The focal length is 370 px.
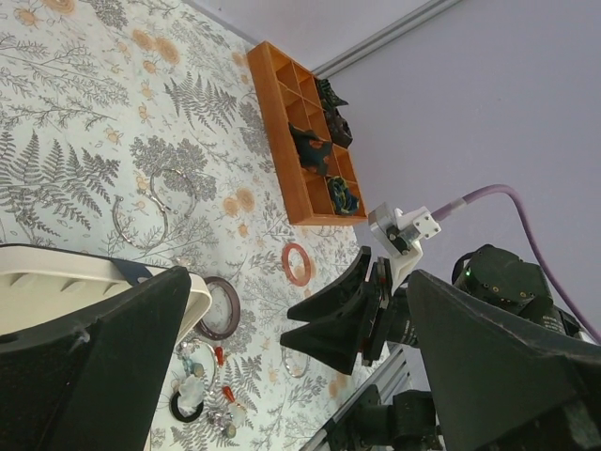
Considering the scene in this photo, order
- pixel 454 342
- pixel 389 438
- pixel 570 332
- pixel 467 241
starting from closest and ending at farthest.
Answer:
1. pixel 454 342
2. pixel 570 332
3. pixel 389 438
4. pixel 467 241

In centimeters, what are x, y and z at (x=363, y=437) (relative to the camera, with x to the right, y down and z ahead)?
(10.2, 34.6, 60.6)

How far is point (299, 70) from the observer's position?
773 millimetres

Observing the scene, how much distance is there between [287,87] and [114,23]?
1.048 ft

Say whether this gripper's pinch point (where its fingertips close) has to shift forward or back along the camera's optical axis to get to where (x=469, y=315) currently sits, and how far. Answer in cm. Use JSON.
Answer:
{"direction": "back", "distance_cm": 5.2}

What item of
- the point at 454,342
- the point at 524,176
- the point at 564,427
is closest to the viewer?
the point at 564,427

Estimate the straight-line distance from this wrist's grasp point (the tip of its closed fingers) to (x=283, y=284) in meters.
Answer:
0.442

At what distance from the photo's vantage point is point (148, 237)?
1.321 ft

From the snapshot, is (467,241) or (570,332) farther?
(467,241)

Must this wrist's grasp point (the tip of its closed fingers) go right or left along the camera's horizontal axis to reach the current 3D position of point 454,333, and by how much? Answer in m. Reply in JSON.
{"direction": "right", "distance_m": 0.048}

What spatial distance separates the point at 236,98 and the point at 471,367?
61.5 cm

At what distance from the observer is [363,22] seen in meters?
0.823

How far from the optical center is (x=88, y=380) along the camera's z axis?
8.2 cm

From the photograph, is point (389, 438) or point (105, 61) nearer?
point (105, 61)

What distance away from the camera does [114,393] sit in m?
0.093

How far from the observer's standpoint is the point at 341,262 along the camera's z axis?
0.774m

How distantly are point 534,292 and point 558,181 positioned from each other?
55.5 centimetres

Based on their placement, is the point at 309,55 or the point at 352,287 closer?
the point at 352,287

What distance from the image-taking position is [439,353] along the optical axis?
11.7 centimetres

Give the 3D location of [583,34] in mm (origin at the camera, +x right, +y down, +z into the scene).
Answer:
(540, -377, 697)

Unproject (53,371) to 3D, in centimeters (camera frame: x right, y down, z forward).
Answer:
(-4.9, 2.7, 7.0)

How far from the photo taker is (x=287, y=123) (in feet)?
2.132

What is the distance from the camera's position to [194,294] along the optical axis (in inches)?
11.45

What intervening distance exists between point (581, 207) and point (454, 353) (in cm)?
79.0

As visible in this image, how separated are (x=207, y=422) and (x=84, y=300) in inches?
8.97

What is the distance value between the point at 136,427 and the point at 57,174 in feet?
1.036

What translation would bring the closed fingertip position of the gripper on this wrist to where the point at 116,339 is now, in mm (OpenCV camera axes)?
(-45, 10, -55)
